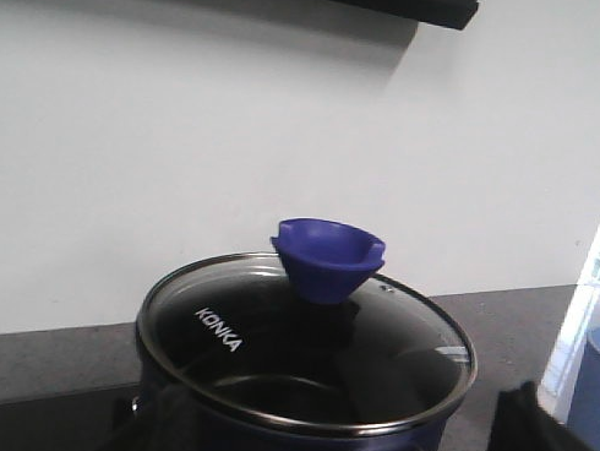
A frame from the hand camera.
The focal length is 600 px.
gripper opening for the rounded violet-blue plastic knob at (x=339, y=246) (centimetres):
4.5
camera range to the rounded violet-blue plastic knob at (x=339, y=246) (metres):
0.309
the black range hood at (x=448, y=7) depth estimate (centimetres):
50.7
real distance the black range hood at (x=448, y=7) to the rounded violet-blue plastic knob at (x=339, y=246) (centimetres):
29.7
